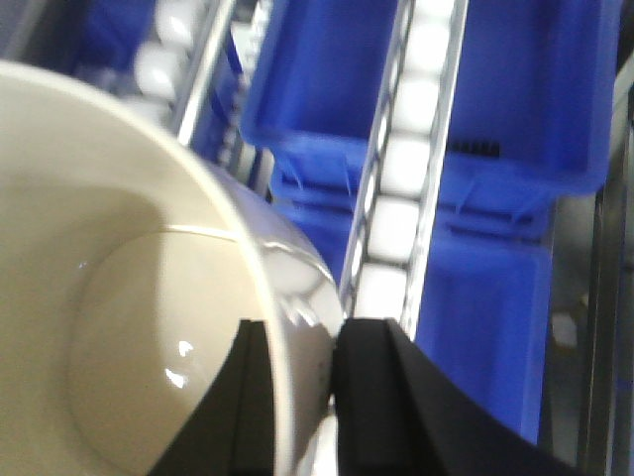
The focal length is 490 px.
Estimate how far from the lens the roller lane located at 396,229 is. Answer in a sentence.
Judging by eye, the roller lane located at 396,229 is 0.241m from the camera.

quick q: the spot at 475,292 under 1m from the cam? (yes/no)
Yes

Which is closer: the spot at 422,407, the spot at 56,266? Answer in a sentence.
Of the spot at 422,407 and the spot at 56,266, the shallower in depth is the spot at 422,407.

please estimate depth for the spot at 312,366
Answer in a sentence.
Judging by eye, the spot at 312,366 is 0.097m from the camera.

Which of the spot at 519,156 and the spot at 106,253 is the camera farther from? Answer in a sentence.
For the spot at 519,156 versus the spot at 106,253, the deeper object is the spot at 519,156.

What's the camera depth reading for the spot at 87,267? Answer in a sentence.
The distance from the camera to the spot at 87,267 is 0.186m.

Quick check: how far is the spot at 312,366 from the spot at 56,266? Answer in a sentence.
The straight-line distance between the spot at 312,366 and the spot at 56,266 is 0.121m.

